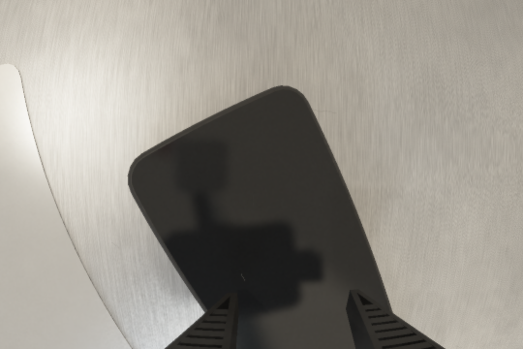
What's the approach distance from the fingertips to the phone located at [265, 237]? About 1.5 cm.
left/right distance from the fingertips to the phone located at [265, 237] Left: 1.0 cm.
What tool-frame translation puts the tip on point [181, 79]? Left: 4.2 cm, up: 7.6 cm and forward: 3.4 cm.
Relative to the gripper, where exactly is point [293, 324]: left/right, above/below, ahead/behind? Right: 0.2 cm, down: 1.9 cm and forward: 0.6 cm.
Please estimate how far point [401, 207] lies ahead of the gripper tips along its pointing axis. About 3.9 cm.
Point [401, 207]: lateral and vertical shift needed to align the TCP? Right: 5.5 cm and up: 2.0 cm.
